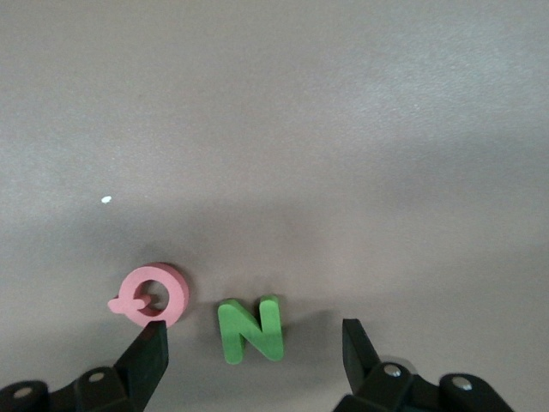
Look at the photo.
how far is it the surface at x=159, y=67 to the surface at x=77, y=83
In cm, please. 4
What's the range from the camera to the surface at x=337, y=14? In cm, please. 15
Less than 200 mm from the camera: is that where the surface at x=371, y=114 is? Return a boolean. true
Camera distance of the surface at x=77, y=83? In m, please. 0.16
